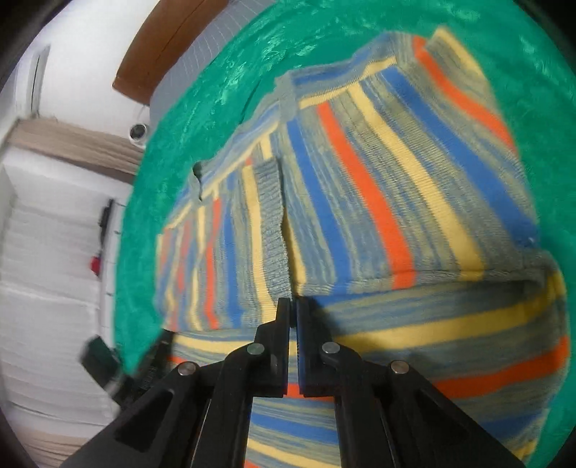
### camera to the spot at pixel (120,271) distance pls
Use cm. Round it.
Maybe 61 cm.

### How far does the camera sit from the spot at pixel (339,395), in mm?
It's 55 mm away.

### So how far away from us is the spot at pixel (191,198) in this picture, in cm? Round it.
24 cm from the camera.

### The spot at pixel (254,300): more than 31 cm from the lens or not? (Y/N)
N.

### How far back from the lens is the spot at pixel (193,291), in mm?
About 185 mm from the camera.

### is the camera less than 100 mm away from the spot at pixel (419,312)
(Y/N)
Y.

